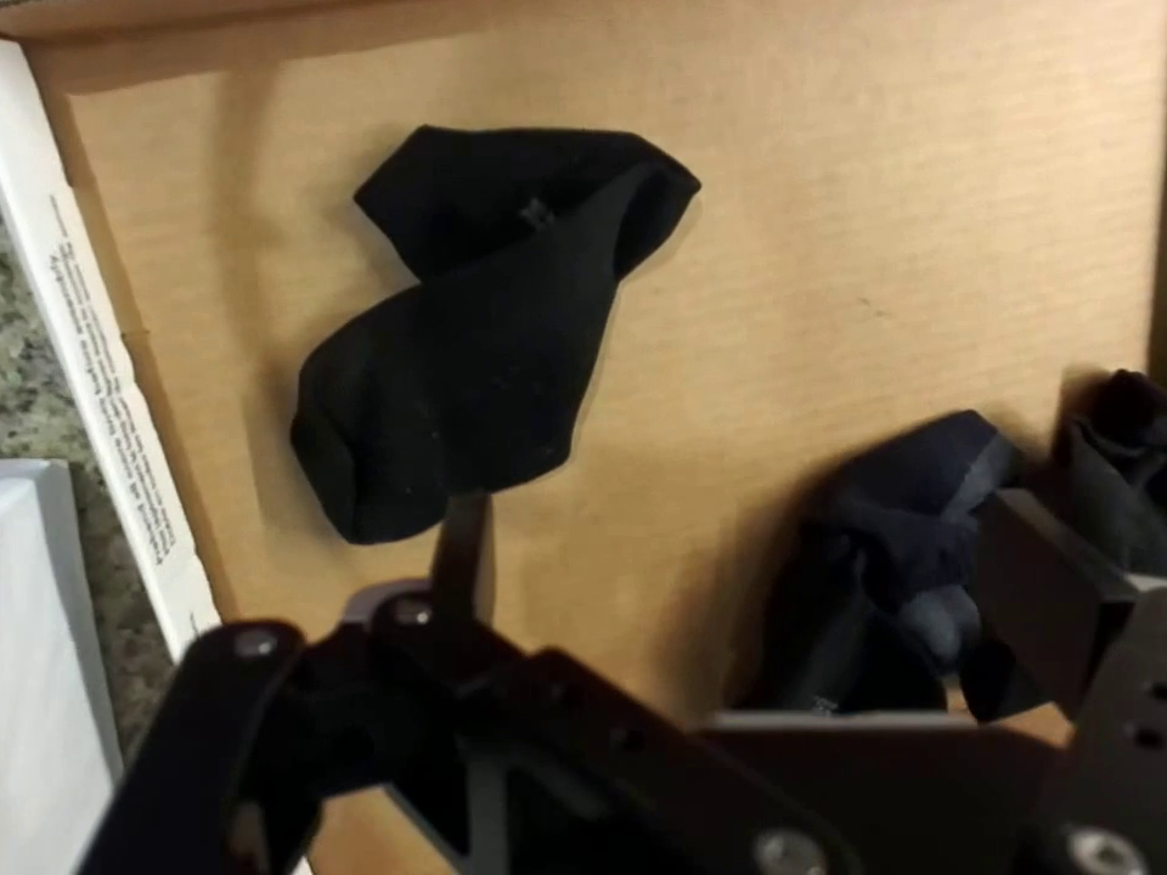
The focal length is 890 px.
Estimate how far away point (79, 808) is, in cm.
27.3
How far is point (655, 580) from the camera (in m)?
0.332
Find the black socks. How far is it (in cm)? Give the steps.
Position in the image: (471, 366)
Edge pixels: (355, 544), (558, 130)
Size in pixels = √((558 − 355)² + (544 − 130)²) = 461 px
Actual size ≈ 14.3 cm
Distance = focal length × actual size / size in pixels = 890 × 14.3 / 461 = 27.6 cm
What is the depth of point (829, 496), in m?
0.324
